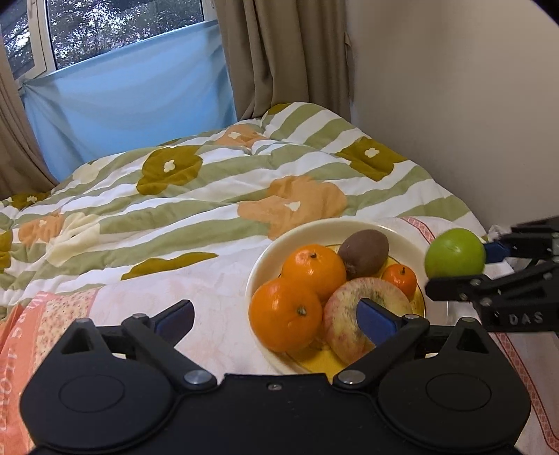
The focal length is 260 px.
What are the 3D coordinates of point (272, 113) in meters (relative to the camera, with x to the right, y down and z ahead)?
(-0.015, -0.575, 1.065)

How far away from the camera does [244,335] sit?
0.240m

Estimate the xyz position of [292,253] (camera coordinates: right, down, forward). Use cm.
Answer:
(1.6, 1.0, 24.5)

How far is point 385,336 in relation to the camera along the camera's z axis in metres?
0.103

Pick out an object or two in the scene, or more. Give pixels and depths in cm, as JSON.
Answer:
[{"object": "small mandarin", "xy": [401, 278], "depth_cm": 22.8}, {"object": "cream bowl", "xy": [314, 229], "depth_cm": 29.5}, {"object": "brown kiwi", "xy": [363, 254], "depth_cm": 25.1}, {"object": "green apple", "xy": [456, 253], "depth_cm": 15.8}, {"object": "pale red apple", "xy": [344, 315], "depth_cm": 17.8}, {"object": "pink patterned sheet", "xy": [210, 298], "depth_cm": 27.4}]

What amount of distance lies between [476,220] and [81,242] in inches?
43.98

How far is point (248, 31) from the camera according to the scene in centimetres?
82.2

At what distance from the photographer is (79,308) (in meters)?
0.269

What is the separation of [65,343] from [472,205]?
104.9cm

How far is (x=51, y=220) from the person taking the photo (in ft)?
2.304

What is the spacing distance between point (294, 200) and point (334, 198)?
10.5cm

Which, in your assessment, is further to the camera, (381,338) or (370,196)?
(370,196)

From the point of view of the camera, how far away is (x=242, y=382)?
0.061m

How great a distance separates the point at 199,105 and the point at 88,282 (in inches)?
41.85

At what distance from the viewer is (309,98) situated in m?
1.193

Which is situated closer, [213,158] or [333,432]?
[333,432]

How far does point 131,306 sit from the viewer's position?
0.272 meters

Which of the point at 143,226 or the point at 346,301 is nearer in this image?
the point at 346,301
